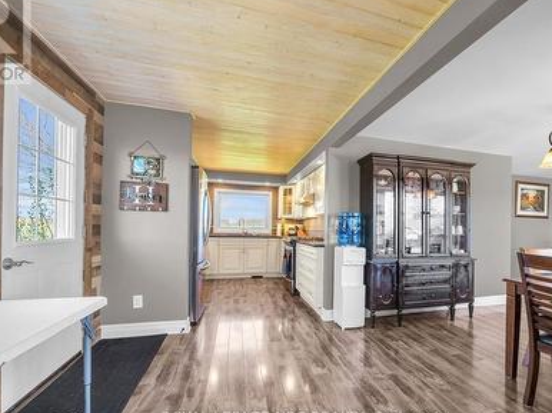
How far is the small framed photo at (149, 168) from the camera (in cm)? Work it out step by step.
Endpoints: (129, 167), (164, 167)
True span ≈ 36.0 cm
Apparent span = 164 − 129 = 35 px
Focal length ≈ 290 px
Distance = focal length × true span / apparent span = 290 × 36.0 / 35 = 298.3 cm
